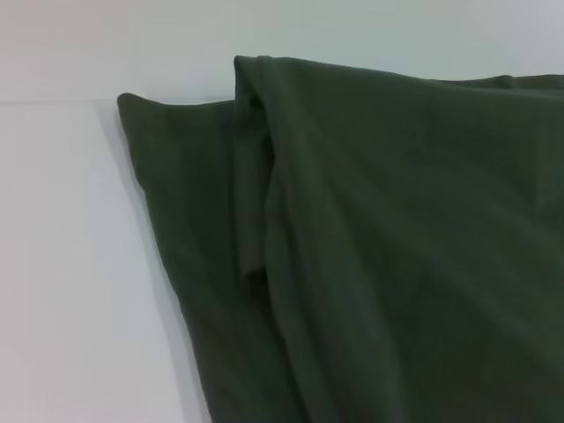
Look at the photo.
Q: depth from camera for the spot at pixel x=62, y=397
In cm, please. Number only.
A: 19.5
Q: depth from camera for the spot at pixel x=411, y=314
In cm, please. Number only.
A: 23.8
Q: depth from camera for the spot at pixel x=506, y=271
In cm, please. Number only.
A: 26.5
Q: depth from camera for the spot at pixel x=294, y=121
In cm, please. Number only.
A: 25.5
